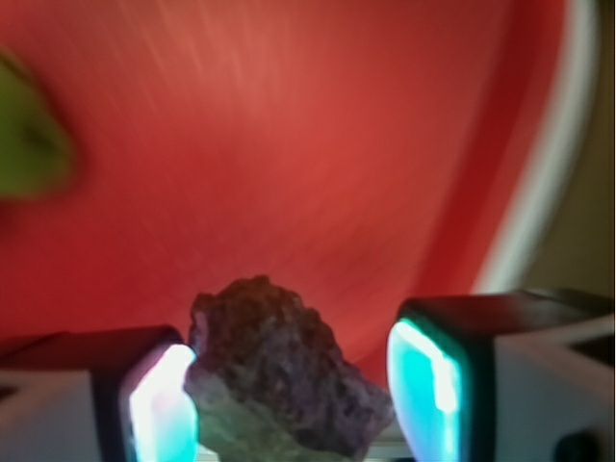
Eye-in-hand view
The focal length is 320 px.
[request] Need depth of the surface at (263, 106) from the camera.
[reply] 96 millimeters
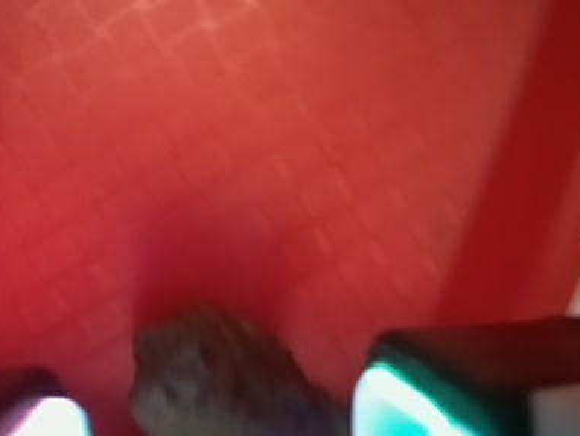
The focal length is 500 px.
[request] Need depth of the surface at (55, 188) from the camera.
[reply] 93 millimeters
